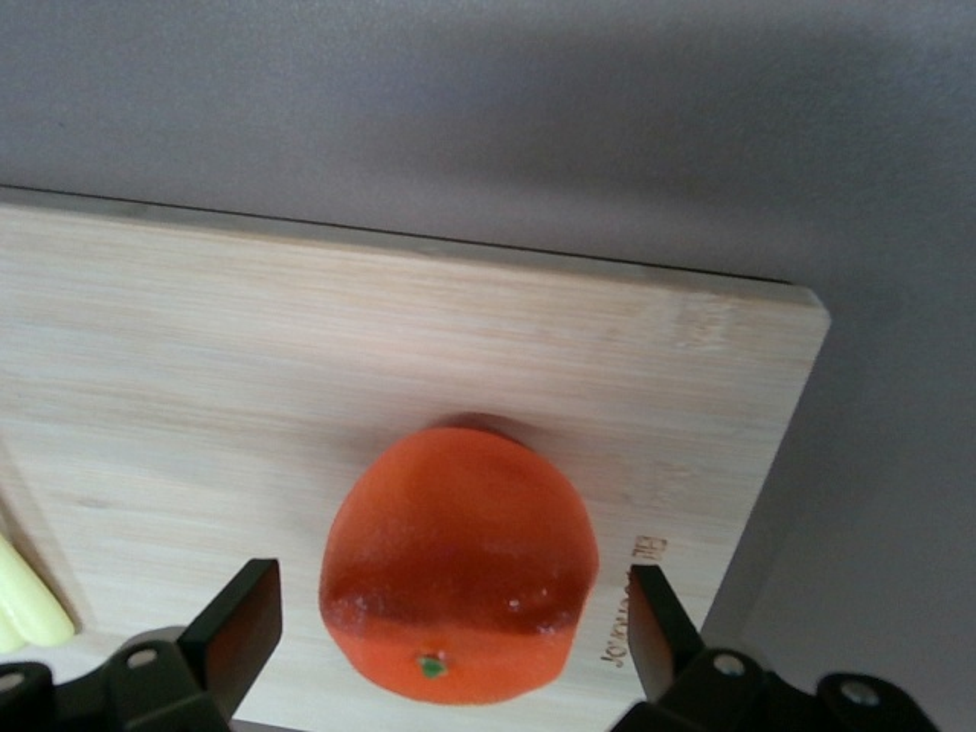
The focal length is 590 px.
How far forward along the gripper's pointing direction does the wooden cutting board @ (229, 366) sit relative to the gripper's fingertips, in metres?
0.015
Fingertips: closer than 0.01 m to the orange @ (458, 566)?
No.
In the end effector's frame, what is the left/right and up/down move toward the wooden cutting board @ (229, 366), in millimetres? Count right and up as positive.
[-68, 63]
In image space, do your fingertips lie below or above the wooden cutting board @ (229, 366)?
Below.
